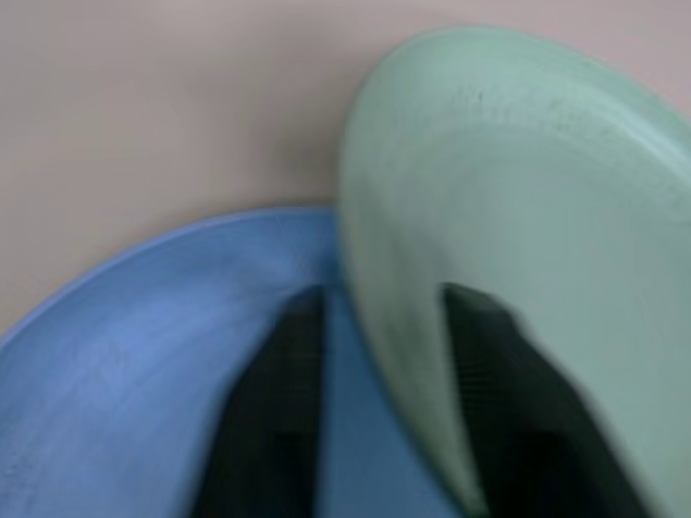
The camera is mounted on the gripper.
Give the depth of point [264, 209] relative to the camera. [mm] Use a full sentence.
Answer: Point [264, 209] sits 136 millimetres from the camera.
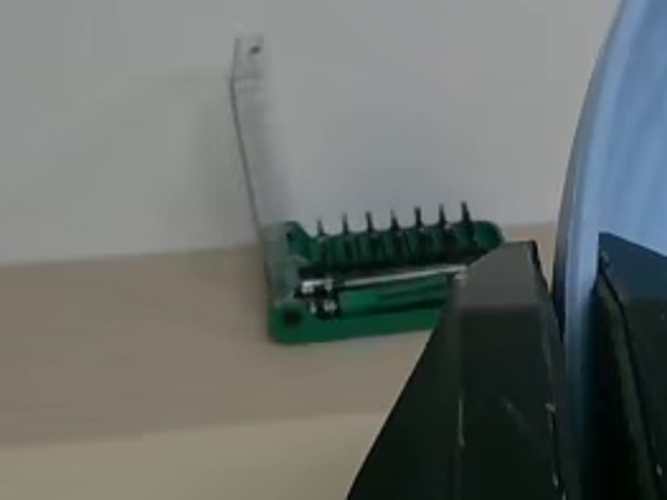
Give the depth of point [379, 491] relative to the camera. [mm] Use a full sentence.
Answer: Point [379, 491] sits 68 millimetres from the camera.
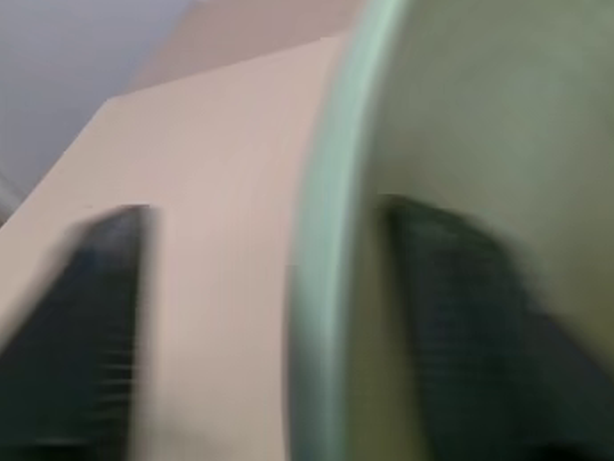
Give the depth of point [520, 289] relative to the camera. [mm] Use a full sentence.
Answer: Point [520, 289] sits 79 millimetres from the camera.
